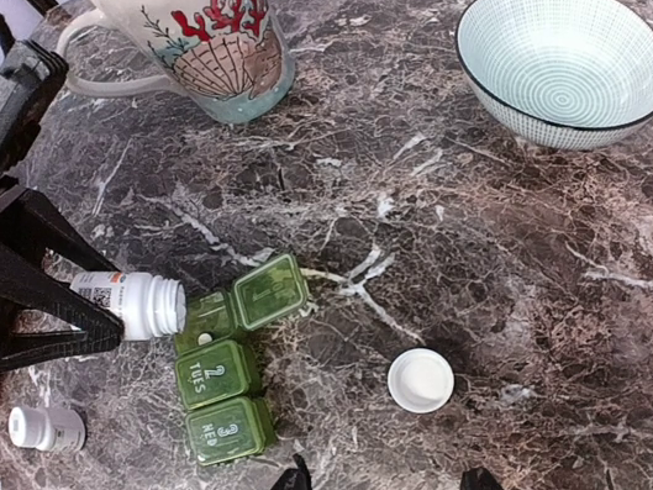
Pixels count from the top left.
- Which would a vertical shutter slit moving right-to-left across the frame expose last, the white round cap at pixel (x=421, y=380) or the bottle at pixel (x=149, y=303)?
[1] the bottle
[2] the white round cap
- [1]
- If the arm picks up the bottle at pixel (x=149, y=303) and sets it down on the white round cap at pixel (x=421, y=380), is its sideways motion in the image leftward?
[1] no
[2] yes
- [1]
